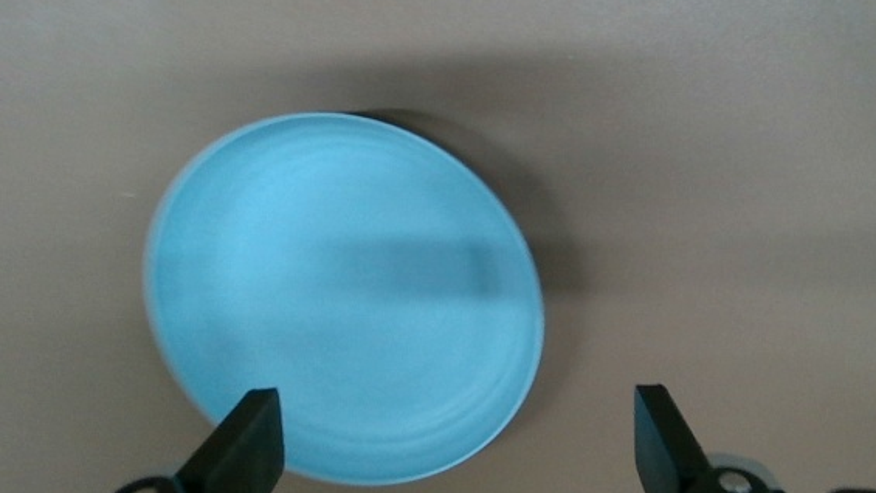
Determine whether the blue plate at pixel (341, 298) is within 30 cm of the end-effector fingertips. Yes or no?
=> Yes
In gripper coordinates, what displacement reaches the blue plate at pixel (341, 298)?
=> Left 7.1 cm, then down 2.3 cm, then forward 15.2 cm
